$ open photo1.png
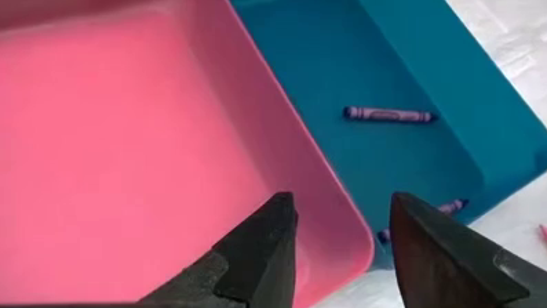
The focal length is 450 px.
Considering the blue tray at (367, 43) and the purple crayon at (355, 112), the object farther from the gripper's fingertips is the blue tray.
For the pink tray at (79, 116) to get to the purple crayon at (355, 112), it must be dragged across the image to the right.
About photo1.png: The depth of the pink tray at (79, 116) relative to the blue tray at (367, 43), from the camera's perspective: closer.
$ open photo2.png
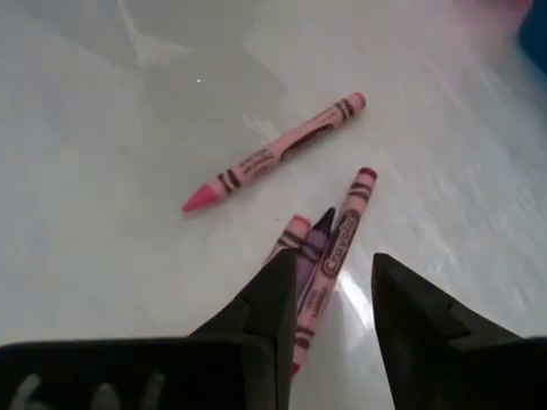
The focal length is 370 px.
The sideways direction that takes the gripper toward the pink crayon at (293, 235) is left.
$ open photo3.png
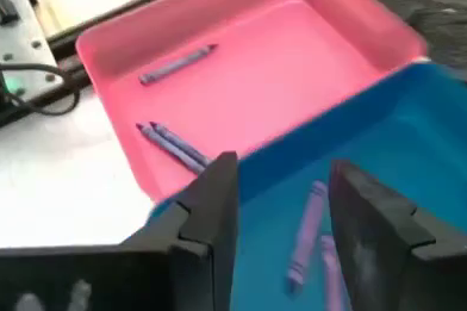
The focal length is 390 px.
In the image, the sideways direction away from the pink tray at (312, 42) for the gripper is left.
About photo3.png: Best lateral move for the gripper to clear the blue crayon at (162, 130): right.
